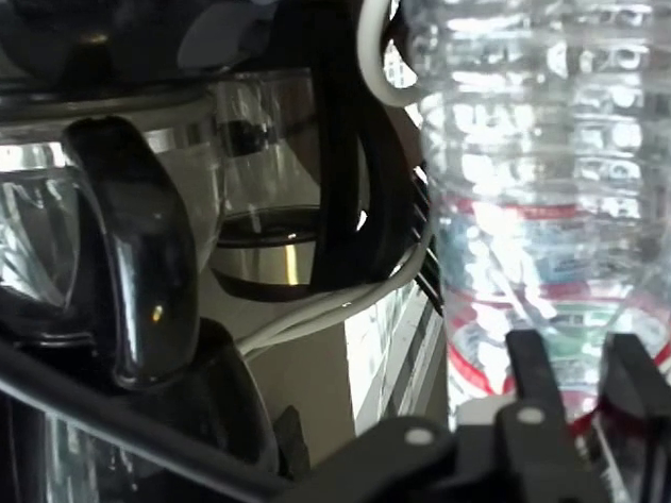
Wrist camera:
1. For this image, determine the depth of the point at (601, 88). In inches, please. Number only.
5.8
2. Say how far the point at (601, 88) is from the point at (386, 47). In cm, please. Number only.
19.2
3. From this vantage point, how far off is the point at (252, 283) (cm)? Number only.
59.0
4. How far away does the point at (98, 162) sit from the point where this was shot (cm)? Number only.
25.4
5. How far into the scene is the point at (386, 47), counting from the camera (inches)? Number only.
13.0
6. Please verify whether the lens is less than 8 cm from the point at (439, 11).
no
